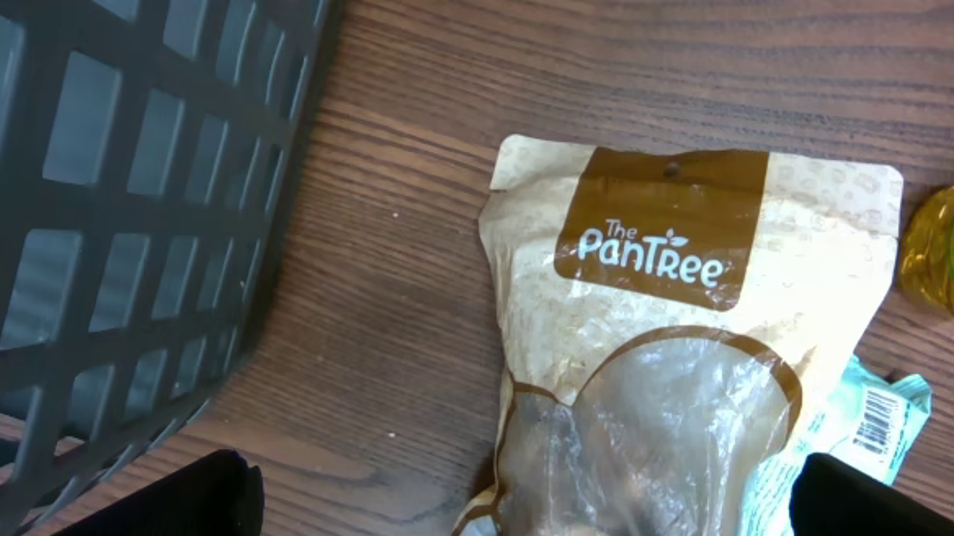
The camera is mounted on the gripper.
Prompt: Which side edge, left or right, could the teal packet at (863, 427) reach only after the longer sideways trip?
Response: Left

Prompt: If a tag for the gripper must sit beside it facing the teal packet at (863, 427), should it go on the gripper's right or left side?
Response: Right

